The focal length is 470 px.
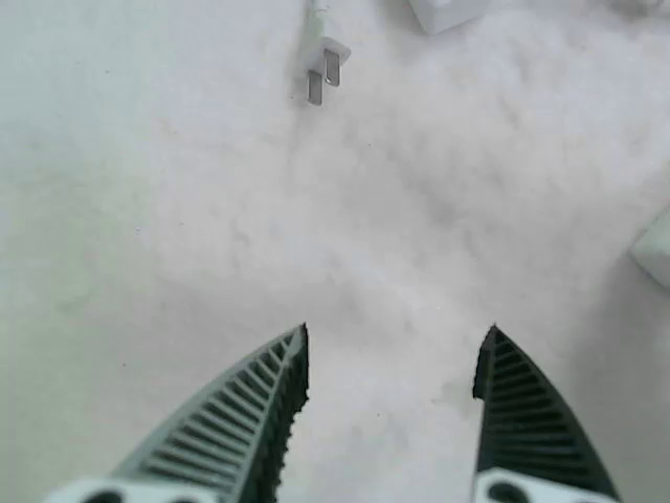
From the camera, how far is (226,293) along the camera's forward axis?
0.191 metres

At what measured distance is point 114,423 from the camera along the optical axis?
0.626 ft

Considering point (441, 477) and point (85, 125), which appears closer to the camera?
point (441, 477)

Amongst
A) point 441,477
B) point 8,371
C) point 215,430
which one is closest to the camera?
point 215,430

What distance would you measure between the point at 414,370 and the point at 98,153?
16.0cm

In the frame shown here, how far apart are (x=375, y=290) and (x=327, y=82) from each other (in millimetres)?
88

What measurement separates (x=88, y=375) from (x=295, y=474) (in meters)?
0.093

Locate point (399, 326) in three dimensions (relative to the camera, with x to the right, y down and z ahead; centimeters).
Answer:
(2.5, 2.9, 18.2)

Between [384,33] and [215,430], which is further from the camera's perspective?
[384,33]

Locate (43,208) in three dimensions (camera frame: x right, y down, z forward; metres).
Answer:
(-0.126, -0.019, 0.205)

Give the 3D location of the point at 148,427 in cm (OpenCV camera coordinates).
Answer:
(-7.5, 7.0, 18.9)

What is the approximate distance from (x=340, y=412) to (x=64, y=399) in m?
0.114

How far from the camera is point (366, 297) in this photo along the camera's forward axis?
0.185 m

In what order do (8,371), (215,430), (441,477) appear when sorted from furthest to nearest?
(8,371) → (441,477) → (215,430)

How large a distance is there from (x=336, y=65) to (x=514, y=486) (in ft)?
0.498

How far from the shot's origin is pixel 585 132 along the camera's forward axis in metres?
0.182

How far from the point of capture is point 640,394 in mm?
170

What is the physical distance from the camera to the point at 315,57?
18.1 cm

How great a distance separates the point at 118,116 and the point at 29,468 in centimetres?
15.1

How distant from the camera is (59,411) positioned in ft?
0.637

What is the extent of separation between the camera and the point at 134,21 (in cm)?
20.9

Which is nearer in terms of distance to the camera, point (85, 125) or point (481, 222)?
point (481, 222)

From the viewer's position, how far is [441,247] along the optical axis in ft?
0.602
